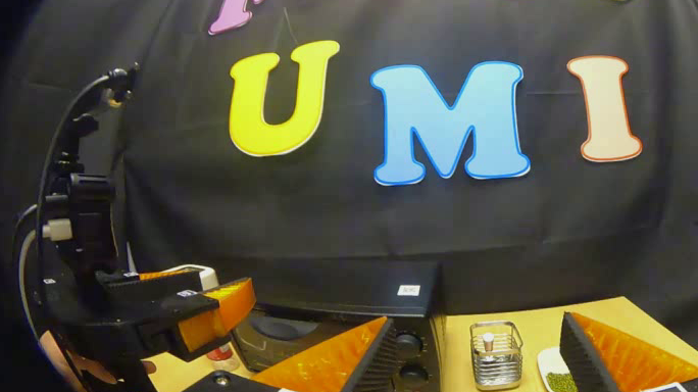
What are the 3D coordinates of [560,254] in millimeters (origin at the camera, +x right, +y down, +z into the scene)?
(437, 150, 578)

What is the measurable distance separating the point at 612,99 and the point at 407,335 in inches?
27.27

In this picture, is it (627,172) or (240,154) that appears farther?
(240,154)

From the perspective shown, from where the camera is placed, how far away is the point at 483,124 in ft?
2.055

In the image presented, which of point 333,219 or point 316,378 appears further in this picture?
point 333,219

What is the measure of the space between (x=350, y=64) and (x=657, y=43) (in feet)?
2.602

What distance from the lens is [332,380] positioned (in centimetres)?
9.6

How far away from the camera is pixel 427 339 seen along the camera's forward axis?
362mm

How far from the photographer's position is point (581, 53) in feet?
1.787

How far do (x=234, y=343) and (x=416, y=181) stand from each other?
504 millimetres

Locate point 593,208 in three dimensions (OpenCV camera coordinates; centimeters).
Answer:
(50.7, 3.6, 55.0)

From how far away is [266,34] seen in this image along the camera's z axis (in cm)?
80.1

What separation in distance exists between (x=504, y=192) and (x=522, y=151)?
0.107 meters

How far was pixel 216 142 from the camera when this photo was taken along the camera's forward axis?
0.841m

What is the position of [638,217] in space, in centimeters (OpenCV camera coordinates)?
(62.0, 6.4, 51.0)

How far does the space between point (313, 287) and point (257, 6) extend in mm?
887

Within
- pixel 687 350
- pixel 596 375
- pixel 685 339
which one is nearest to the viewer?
pixel 596 375

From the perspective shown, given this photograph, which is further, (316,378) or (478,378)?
(478,378)

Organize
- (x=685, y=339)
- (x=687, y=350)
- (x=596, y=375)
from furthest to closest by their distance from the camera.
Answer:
1. (x=685, y=339)
2. (x=687, y=350)
3. (x=596, y=375)

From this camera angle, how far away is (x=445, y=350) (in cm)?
48.7

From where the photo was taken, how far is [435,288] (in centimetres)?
44.9

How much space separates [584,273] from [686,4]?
36.61 inches

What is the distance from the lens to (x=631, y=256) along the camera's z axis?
0.517 m
